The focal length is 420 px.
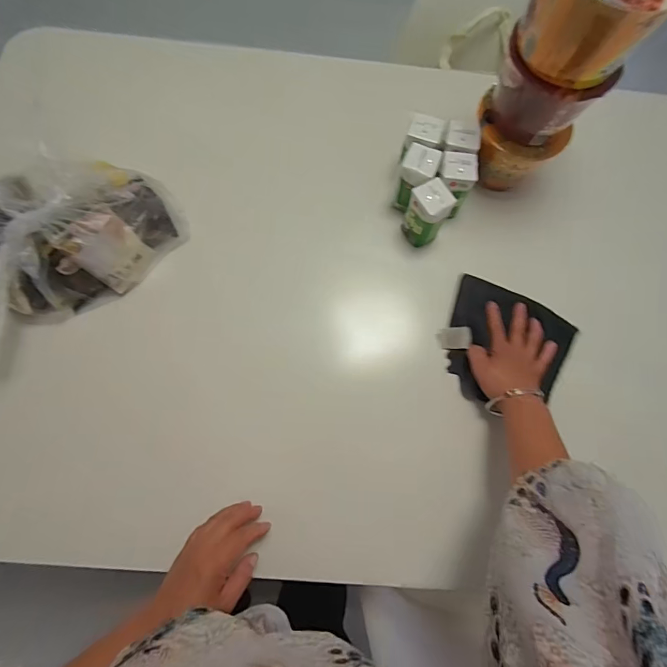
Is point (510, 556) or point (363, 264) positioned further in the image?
point (363, 264)

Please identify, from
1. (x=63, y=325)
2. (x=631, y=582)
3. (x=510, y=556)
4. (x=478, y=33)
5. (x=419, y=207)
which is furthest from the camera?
(x=478, y=33)

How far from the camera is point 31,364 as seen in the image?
601 mm

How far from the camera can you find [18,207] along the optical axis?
497 millimetres

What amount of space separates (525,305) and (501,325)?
5.9cm

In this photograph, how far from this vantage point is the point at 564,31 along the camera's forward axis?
1.234 ft

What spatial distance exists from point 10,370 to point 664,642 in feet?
2.385

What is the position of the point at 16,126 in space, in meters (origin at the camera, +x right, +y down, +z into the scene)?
(-0.495, -0.330, 0.670)

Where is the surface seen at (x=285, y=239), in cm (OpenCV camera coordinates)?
(-7.1, -14.8, 64.3)

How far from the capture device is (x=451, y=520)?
1.843 ft

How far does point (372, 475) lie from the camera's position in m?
0.621

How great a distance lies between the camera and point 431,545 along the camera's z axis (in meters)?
0.564

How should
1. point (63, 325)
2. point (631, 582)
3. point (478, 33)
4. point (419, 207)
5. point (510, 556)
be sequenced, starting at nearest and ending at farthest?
point (631, 582)
point (510, 556)
point (419, 207)
point (63, 325)
point (478, 33)

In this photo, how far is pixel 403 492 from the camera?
598mm

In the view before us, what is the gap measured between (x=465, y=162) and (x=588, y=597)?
18.95 inches

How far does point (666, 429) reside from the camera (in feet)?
2.844

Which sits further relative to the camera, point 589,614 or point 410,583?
point 410,583

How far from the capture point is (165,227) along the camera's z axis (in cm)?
58.3

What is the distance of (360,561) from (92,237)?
0.548 meters

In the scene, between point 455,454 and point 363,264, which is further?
point 363,264

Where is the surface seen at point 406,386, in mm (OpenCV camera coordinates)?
(114, 78, 625)

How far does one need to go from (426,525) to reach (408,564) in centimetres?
5.4

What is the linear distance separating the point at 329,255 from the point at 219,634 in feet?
1.566
